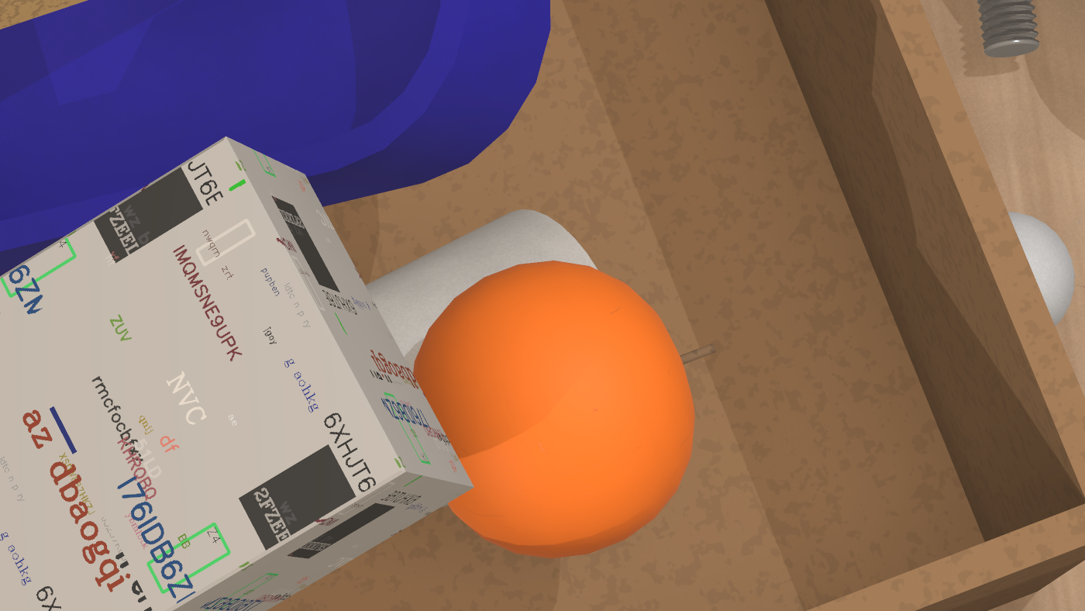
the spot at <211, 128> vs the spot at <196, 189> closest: the spot at <196, 189>
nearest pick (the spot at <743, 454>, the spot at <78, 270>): the spot at <78, 270>
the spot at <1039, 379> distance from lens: 830 mm
